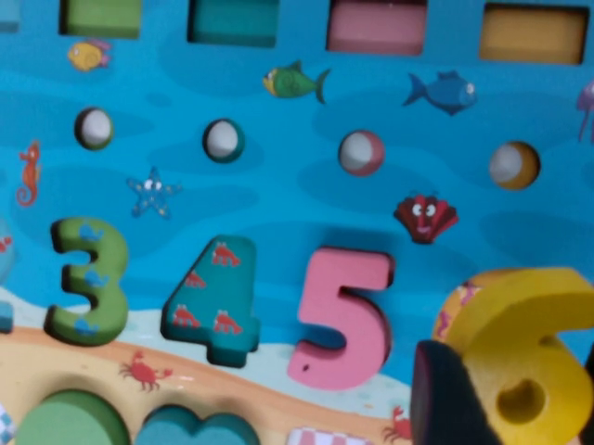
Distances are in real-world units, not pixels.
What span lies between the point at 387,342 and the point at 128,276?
80mm

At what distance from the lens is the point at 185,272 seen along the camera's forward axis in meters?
0.169

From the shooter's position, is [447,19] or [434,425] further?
[447,19]

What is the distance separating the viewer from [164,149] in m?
0.165

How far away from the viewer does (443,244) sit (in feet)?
0.509

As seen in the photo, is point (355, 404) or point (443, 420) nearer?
point (443, 420)

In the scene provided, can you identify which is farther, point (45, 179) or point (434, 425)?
point (45, 179)

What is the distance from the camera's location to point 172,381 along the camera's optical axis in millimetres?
174

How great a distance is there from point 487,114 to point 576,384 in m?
0.072

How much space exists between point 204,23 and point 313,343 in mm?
98

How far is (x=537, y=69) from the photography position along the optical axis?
0.147 meters

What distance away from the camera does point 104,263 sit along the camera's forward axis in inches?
6.83

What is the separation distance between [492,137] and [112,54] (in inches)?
4.31

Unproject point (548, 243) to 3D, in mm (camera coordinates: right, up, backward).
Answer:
(69, -4, -151)

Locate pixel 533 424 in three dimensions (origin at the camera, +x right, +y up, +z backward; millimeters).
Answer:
(49, -39, -114)

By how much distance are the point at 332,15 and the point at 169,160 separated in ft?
0.204

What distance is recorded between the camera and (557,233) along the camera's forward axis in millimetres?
151

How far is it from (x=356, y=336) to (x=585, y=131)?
0.265 feet

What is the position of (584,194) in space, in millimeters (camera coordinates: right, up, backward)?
(77, 9, -149)

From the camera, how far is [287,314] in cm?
16.5

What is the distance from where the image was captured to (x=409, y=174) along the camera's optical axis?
0.154m
